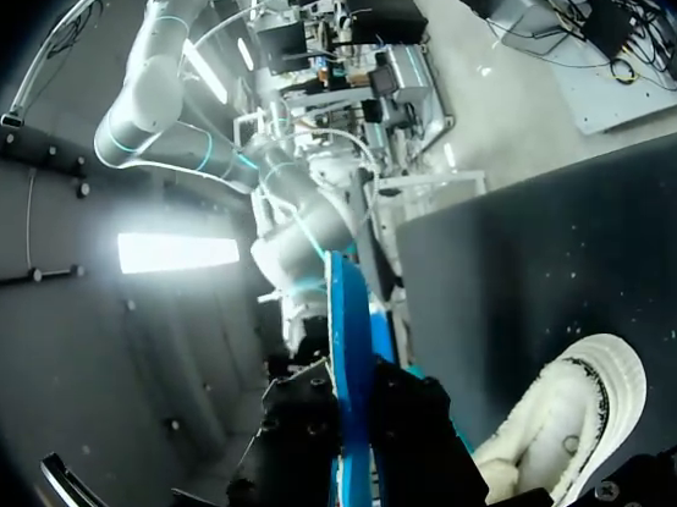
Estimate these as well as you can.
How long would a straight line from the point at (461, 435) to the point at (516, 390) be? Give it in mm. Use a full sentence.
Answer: Taking depth into account, the point at (461, 435) and the point at (516, 390) are 257 mm apart.
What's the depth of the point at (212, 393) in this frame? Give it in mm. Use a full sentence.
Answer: The distance between the camera and the point at (212, 393) comes out to 3318 mm.
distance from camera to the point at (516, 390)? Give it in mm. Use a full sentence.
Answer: Relative to the camera, the point at (516, 390) sits at a depth of 193 mm.
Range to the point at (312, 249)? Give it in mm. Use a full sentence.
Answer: The camera is separated from the point at (312, 249) by 397 mm.
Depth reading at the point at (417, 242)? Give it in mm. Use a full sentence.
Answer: Measured from the camera, the point at (417, 242) is 495 mm away.
